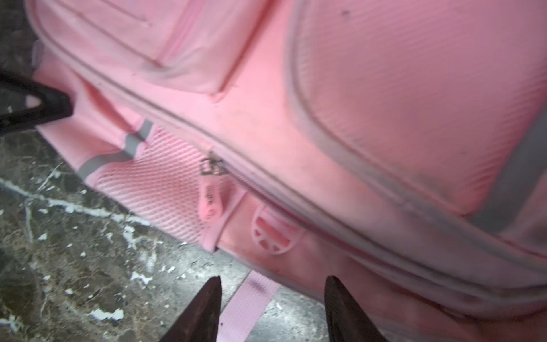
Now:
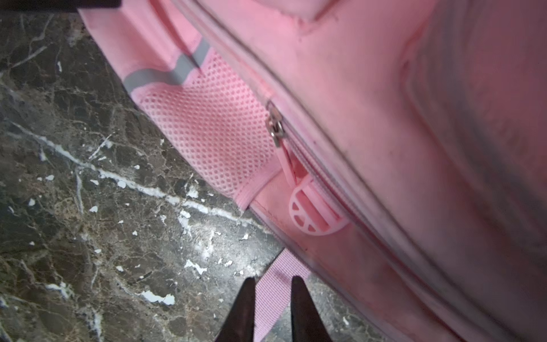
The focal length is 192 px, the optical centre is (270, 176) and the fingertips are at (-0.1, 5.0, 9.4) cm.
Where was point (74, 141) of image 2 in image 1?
[23, 175]
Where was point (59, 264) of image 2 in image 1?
[8, 297]
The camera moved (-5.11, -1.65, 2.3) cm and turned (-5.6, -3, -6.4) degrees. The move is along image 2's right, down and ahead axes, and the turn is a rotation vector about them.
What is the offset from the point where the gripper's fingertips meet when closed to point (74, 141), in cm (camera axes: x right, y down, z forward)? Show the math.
In image 1: (23, 175)
Lens distortion: small
With the camera's turn undone = (23, 175) rotated by (5.6, 3, 6.4) degrees = (48, 131)
Parallax in x = 48 - 74 = -26 px
Pixels from centre = 48 - 270 = -222 px
Depth = (focal length × move right - pixels from centre × move ahead) / parallax = (192 × (-5.11) - (-222) × 2.3) / (-26) = (-981.12 - (-510.6)) / (-26) = -470.52 / (-26) = 18.1 cm
Right of the camera ≈ -18.6 cm
Down from the camera ≈ -3.2 cm
Offset = (right, down, depth) - fingertips = (-18.6, -3.2, 18.1) - (-0.1, 5.0, 9.4) = (-18.5, -8.2, 8.7) cm
Is that point where the fingertips would close? no
